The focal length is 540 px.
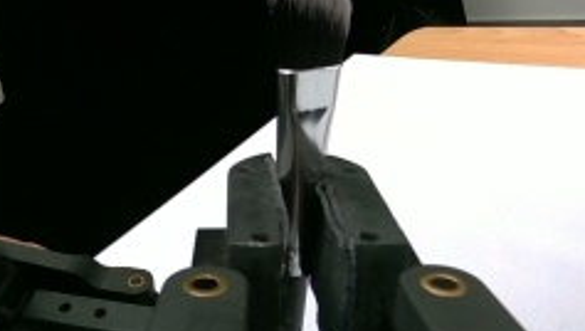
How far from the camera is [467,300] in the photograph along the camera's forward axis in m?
0.070

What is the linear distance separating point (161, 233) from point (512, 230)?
1.001ft

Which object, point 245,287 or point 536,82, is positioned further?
point 536,82

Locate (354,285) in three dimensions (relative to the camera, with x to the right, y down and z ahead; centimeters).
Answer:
(0.9, 1.7, 7.9)

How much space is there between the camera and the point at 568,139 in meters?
0.378

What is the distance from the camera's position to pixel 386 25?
5.444ft

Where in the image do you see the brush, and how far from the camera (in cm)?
[309,3], 8.9 cm

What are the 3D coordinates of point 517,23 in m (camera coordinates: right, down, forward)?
(0.681, -0.433, 1.696)

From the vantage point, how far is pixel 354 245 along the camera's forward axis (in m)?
0.078

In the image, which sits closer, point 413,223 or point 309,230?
point 309,230

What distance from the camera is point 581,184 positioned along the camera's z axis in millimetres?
341

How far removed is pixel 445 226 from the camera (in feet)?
1.174

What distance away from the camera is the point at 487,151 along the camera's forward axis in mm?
402

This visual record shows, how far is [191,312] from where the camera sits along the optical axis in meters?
0.064

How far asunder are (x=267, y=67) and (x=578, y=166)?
4.138 feet

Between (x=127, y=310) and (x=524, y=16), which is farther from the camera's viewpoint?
(x=524, y=16)

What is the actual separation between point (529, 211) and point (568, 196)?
2.4 centimetres

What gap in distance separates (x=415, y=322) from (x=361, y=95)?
0.500m
